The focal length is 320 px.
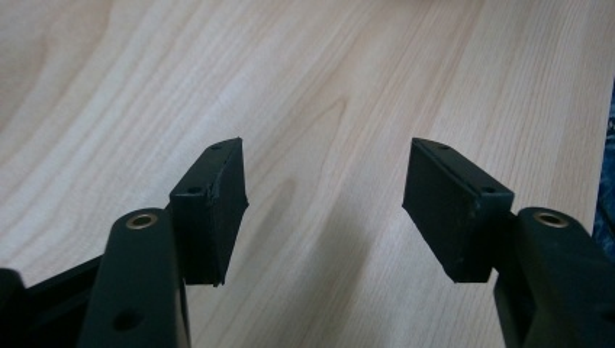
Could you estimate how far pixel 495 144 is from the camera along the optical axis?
15.3cm

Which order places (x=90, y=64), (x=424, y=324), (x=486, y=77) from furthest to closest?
(x=486, y=77)
(x=90, y=64)
(x=424, y=324)

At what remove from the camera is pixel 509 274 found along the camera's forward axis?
7.1 centimetres

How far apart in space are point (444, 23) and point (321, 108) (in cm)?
9.5

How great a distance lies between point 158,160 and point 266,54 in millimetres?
71

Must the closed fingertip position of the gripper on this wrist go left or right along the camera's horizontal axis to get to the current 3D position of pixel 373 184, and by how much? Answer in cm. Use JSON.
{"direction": "right", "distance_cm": 2.4}

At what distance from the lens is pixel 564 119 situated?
0.538 ft

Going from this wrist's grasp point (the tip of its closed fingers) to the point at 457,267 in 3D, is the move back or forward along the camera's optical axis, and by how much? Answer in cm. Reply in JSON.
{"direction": "back", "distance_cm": 2.6}

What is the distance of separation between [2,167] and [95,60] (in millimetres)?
57

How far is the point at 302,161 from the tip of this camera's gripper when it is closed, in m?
0.029

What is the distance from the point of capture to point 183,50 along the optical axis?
0.149m

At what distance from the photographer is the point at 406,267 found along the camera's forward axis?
0.125 m

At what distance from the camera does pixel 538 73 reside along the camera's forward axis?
6.83 inches

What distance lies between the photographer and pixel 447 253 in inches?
3.34

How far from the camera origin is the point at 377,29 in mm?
169

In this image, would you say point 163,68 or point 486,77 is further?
point 486,77

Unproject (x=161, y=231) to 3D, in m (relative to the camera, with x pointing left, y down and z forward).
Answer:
(0.032, 0.013, 0.069)

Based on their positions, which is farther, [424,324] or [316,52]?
[316,52]

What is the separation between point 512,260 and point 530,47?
0.164 m

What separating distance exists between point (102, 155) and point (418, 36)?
164 mm

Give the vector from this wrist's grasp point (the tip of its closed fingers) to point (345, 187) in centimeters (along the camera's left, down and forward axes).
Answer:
(-1.2, 1.0, 2.7)

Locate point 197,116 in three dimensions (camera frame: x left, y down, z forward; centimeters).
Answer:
(4.8, -2.5, 13.7)

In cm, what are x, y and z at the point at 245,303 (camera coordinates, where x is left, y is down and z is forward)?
(2.2, 4.7, 11.3)

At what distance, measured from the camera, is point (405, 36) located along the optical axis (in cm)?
17.0

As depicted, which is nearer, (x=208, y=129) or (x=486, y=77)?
(x=208, y=129)

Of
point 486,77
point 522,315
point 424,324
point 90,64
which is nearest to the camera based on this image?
point 522,315
